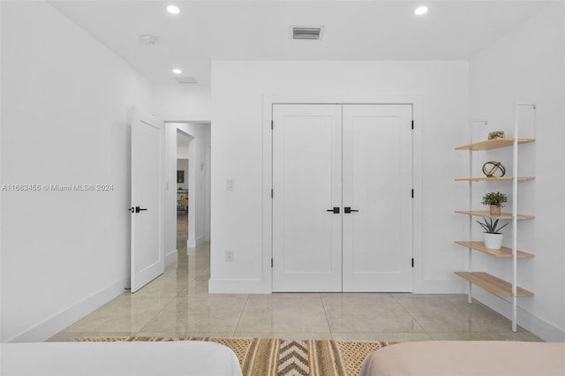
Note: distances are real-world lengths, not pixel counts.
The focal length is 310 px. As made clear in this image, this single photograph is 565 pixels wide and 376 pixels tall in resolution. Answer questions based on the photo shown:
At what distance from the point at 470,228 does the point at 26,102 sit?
4.11 metres

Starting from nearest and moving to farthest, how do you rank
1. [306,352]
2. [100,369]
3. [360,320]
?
1. [100,369]
2. [306,352]
3. [360,320]

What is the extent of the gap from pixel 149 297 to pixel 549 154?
3.89 m

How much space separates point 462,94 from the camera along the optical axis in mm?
3529

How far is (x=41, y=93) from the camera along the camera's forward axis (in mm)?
2402

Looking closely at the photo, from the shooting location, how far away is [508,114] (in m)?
2.92

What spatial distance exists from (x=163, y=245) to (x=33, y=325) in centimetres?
200

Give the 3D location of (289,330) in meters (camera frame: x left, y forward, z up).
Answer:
(-0.05, 2.56, -1.17)

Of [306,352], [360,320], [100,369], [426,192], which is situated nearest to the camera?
[100,369]

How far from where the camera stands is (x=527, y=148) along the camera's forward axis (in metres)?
2.63

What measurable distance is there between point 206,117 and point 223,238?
178 cm

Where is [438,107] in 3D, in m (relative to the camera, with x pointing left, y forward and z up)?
(-1.76, 3.52, 0.91)

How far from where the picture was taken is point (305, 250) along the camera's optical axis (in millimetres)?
3531

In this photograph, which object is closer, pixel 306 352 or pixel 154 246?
pixel 306 352

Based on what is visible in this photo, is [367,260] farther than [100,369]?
Yes

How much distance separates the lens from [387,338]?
243 cm

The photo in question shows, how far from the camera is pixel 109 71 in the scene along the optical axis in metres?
3.29

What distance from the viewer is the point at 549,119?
243 centimetres

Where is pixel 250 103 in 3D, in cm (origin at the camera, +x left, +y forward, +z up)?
(36, 353, 95)

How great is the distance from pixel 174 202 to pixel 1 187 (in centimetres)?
319

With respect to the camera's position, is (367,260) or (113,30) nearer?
(113,30)

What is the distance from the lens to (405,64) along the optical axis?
3541mm

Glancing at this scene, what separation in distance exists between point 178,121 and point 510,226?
406 cm
